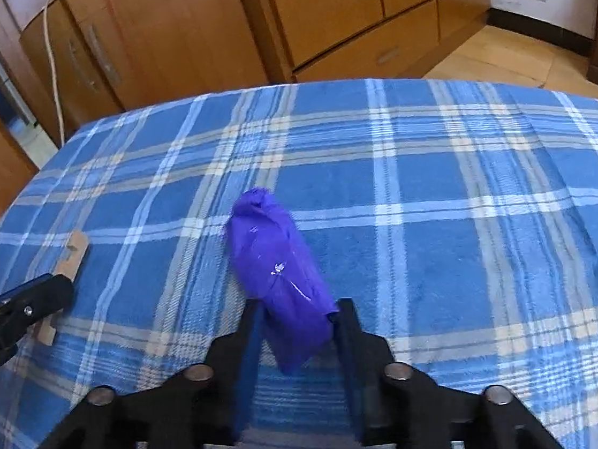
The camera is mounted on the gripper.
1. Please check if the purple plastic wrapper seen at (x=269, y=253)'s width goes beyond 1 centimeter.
Yes.
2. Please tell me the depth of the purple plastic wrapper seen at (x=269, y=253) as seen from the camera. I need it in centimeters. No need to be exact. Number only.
13
